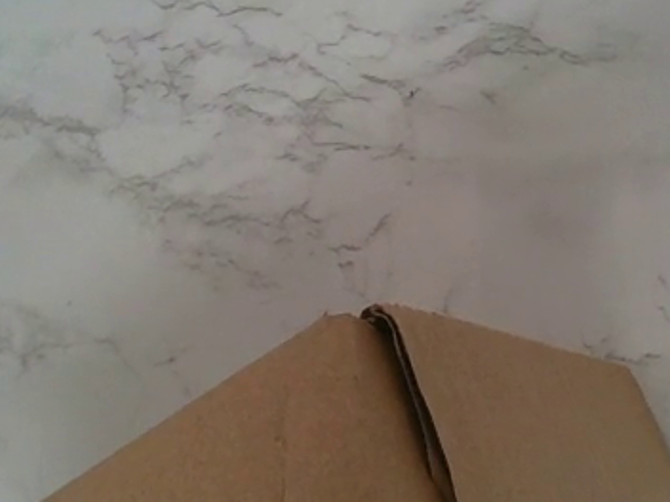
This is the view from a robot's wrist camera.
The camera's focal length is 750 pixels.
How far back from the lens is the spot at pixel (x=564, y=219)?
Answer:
Close to 26 cm.
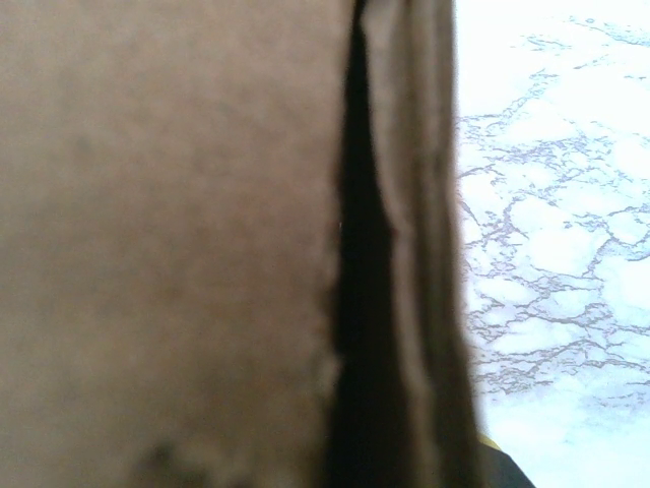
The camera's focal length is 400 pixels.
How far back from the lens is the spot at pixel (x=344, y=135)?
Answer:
Close to 21 cm.
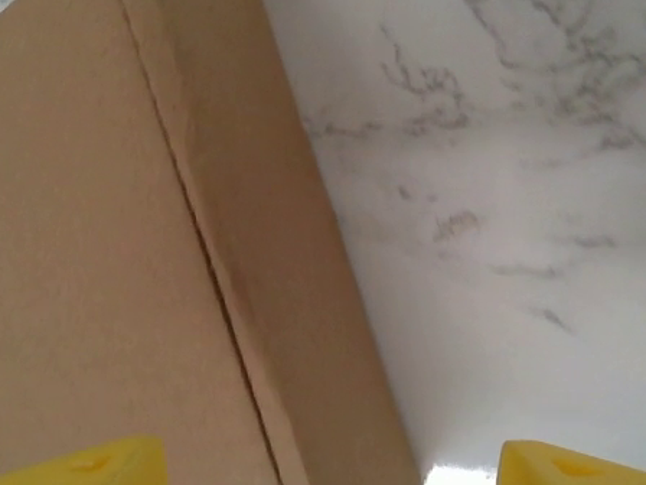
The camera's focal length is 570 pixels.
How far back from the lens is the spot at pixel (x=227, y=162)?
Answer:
Close to 13 cm.
